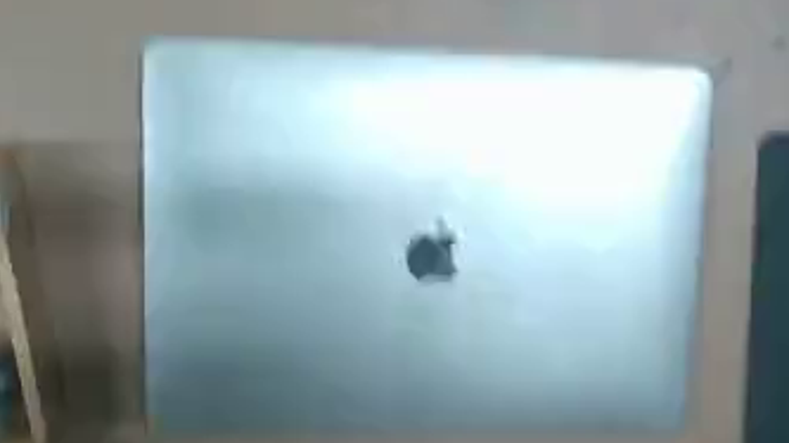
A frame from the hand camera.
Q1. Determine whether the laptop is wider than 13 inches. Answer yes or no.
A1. No.

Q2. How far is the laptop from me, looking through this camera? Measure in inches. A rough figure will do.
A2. Approx. 20 inches.

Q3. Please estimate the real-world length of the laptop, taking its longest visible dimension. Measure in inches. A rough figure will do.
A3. Approx. 12 inches.

